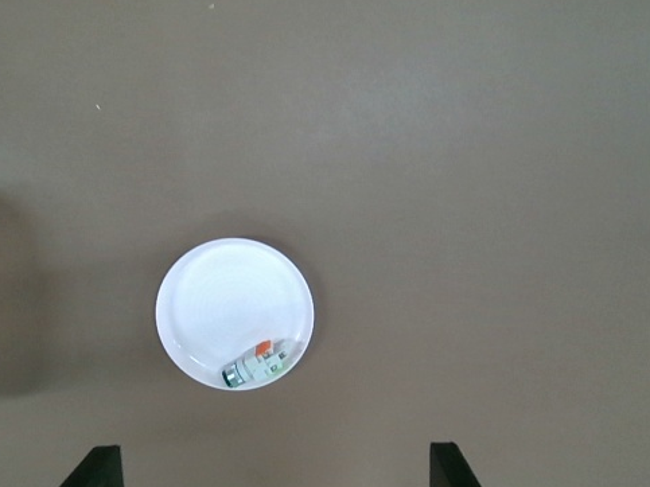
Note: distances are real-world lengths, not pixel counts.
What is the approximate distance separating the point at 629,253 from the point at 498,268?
0.527 ft

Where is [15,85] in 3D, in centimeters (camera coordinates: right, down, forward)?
(-34.2, -17.5, 56.8)

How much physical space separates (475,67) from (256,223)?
303mm

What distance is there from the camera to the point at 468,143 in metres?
0.605

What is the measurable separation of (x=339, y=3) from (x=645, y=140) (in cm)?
38.5

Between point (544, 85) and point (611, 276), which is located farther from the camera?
point (611, 276)

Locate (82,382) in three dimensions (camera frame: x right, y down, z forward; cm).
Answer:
(-29.8, 17.1, 62.4)

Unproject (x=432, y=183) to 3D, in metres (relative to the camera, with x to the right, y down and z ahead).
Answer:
(0.124, -0.069, 0.610)

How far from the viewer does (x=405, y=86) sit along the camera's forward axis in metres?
0.591

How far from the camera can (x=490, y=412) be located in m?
0.658

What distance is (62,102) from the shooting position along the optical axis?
22.58 inches

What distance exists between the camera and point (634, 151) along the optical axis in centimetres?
61.7

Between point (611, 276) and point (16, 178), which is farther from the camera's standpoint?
point (611, 276)

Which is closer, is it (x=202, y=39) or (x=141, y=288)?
(x=202, y=39)

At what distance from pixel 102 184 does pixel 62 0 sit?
0.652ft

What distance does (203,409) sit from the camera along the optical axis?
0.637m

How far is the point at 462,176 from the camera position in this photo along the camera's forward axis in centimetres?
61.0

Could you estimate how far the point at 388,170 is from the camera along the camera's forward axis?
605 millimetres

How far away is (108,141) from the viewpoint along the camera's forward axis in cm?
58.3

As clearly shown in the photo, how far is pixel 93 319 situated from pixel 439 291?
417mm

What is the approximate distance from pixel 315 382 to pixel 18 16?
1.744ft
